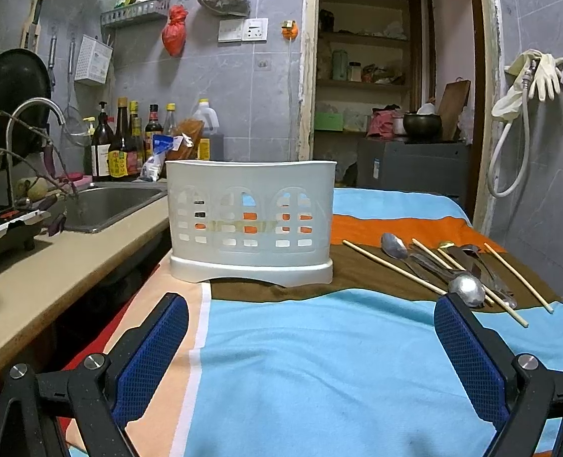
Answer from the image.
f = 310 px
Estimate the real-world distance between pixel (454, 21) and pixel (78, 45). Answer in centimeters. 195.2
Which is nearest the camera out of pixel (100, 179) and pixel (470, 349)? pixel (470, 349)
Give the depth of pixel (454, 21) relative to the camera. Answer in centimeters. 132.9
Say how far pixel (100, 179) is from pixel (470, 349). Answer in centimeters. 105.4
